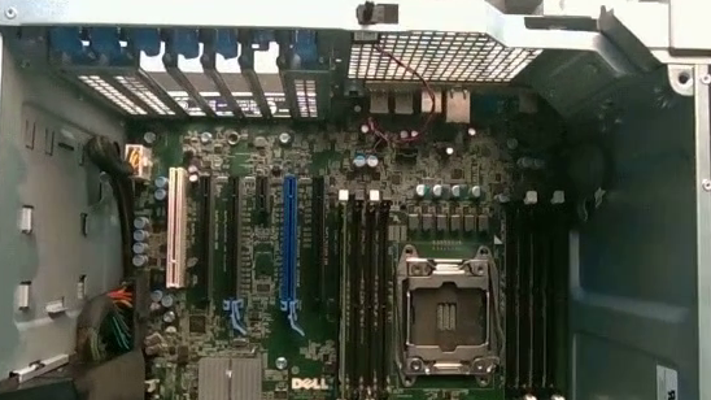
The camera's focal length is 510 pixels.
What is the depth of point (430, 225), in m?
0.381
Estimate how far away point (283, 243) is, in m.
0.376
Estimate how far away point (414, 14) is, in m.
0.238
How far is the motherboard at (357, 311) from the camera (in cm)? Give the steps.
Real size ≈ 30.1 cm
Edges: (151, 321), (554, 303)
Size in the image = √((554 - 151)² + (321 - 303)²) = 403 px
Distance = focal length × real size / size in the image = 510 × 30.1 / 403 = 38.1 cm
